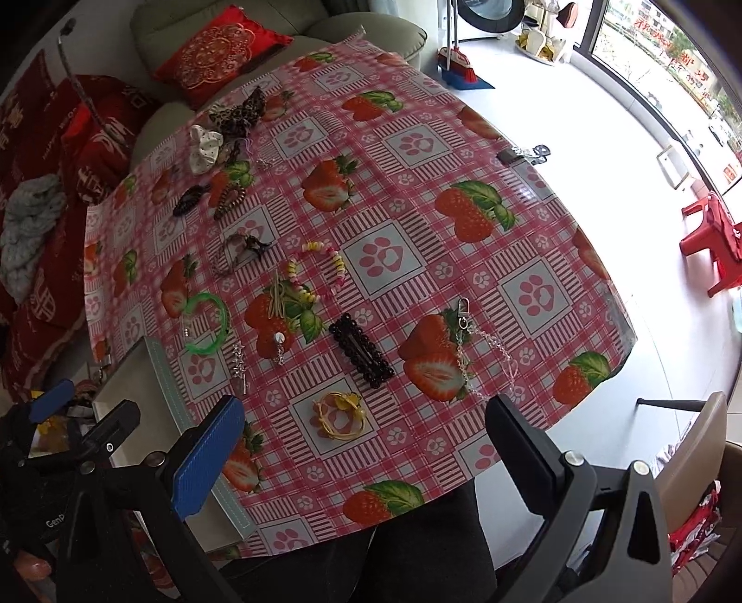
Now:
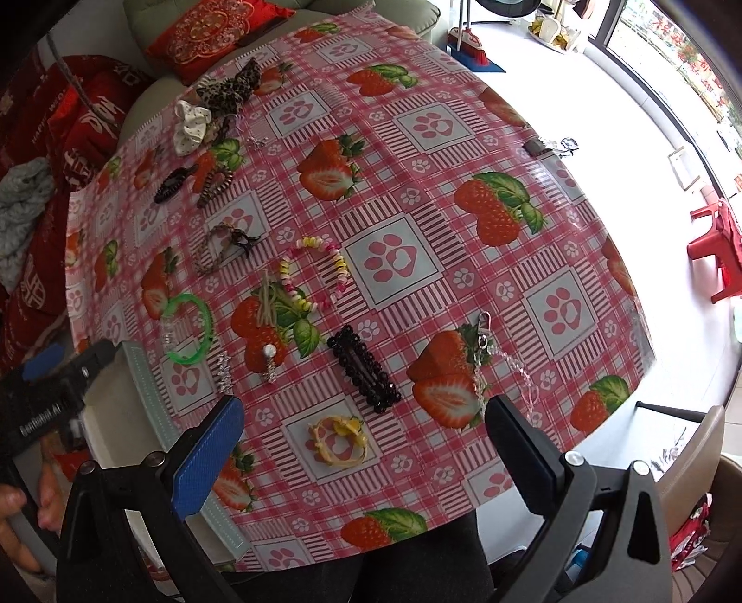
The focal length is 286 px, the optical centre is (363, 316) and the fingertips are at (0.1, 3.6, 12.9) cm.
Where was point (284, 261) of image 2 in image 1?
[291, 263]
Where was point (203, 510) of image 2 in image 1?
[213, 494]
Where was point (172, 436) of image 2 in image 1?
[187, 424]
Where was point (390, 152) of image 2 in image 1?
[380, 169]
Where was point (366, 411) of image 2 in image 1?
[363, 387]
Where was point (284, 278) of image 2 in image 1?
[292, 276]
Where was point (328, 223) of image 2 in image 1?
[328, 230]
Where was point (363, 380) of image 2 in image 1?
[360, 359]
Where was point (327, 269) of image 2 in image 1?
[328, 268]
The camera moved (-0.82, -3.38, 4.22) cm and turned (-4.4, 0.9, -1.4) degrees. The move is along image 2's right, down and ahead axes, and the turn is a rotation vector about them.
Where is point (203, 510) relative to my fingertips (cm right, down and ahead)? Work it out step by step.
Same point in image 1: (213, 494)
Lens distortion: too large to triangulate
Estimated depth: about 21.2 cm
Right of the camera: about -16.8 cm
Down from the camera: about 20.4 cm
Offset = (right, down, depth) - fingertips = (-16.8, 20.4, 21.2) - (0.1, 3.6, 12.9) = (-16.9, 16.8, 8.3) cm
Would the fingertips close on that exact spot? no
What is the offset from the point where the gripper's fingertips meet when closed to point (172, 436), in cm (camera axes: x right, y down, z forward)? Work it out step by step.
Same point in image 1: (187, 424)
Lens distortion: too large to triangulate
Estimated depth: about 24.8 cm
Right of the camera: about -21.5 cm
Down from the camera: about 13.5 cm
Offset = (right, down, depth) - fingertips = (-21.5, 13.5, 24.8) - (0.1, 3.6, 12.9) = (-21.6, 9.9, 11.9) cm
Would the fingertips close on that exact spot? no
